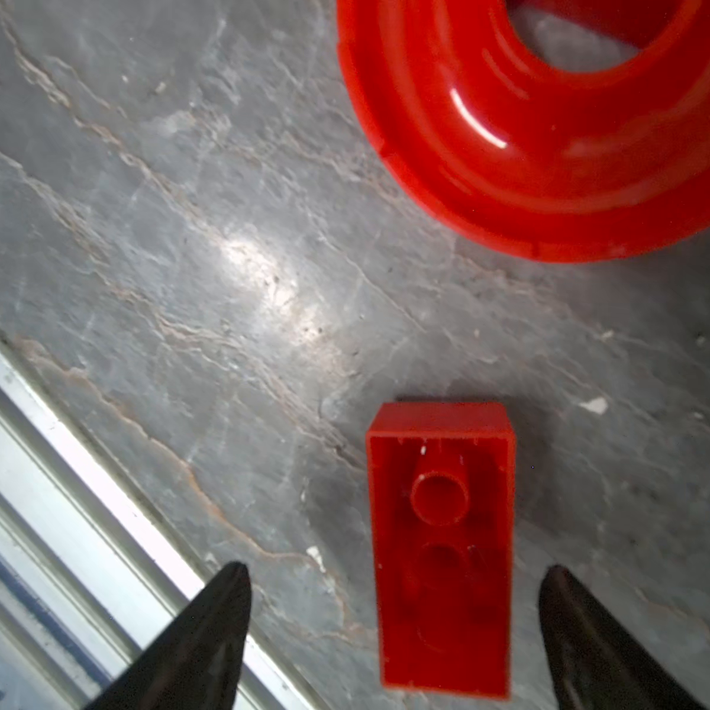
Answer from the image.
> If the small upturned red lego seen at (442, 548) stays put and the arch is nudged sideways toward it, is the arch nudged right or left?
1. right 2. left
2
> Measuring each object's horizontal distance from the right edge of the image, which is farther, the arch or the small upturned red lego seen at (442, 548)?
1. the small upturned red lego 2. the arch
1
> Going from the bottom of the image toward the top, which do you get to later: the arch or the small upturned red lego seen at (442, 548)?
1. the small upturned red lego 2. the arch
2
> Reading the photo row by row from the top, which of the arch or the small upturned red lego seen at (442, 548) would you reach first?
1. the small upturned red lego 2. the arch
2
